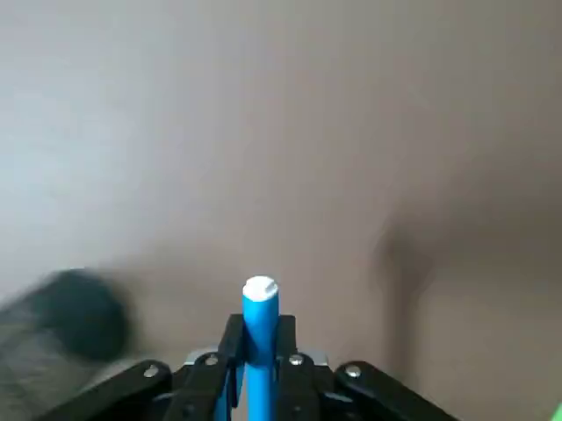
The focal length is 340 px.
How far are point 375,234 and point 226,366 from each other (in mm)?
137

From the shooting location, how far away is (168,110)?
0.216m

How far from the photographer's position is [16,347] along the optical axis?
9.01 inches

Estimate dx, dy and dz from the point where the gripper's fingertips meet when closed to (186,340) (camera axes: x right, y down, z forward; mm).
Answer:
(-66, 46, 109)

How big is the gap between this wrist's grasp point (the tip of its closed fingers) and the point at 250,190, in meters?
0.096

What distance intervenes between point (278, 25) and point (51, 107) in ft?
0.534

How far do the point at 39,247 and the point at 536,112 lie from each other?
0.346 meters

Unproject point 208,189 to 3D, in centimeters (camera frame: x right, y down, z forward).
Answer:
(-4.9, -1.5, 22.6)

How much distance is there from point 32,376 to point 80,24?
0.238 m

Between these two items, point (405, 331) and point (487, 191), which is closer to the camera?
point (487, 191)

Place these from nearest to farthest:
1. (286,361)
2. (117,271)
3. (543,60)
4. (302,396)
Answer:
(302,396) < (286,361) < (543,60) < (117,271)

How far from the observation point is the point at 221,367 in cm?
10.5

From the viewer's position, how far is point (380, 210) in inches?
8.26

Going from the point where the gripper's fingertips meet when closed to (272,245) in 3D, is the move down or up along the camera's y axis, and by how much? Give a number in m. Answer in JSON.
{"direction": "up", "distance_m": 0.032}

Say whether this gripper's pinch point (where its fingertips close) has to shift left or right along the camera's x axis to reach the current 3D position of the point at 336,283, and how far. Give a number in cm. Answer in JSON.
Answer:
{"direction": "right", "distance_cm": 4.5}

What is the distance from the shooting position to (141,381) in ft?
0.320

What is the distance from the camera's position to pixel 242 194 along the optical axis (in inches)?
8.77

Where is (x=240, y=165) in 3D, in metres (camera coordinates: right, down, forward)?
(-0.027, -0.030, 0.218)

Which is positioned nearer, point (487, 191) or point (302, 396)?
point (302, 396)

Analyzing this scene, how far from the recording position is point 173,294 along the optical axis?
254mm

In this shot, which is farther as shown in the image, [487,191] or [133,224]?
[133,224]

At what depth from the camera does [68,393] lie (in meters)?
0.246

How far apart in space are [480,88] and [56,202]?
288mm

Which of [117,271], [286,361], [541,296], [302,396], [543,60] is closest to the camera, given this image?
[302,396]

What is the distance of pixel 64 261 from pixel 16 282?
0.181 feet

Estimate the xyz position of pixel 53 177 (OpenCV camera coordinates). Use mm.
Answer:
(-165, -25, 244)

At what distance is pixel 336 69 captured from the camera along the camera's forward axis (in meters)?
0.192
